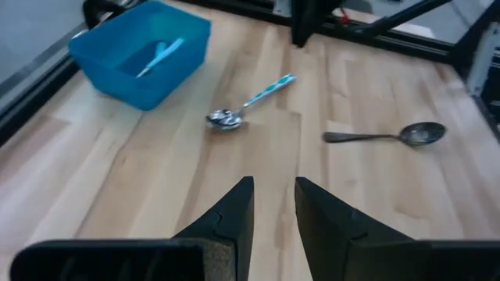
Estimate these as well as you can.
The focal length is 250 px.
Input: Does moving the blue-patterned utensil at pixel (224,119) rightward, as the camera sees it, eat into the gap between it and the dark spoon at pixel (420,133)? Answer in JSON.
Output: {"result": "yes"}
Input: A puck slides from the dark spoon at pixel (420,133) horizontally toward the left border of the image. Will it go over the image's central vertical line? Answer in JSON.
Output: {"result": "yes"}
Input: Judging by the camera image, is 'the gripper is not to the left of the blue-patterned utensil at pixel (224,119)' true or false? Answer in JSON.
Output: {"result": "true"}
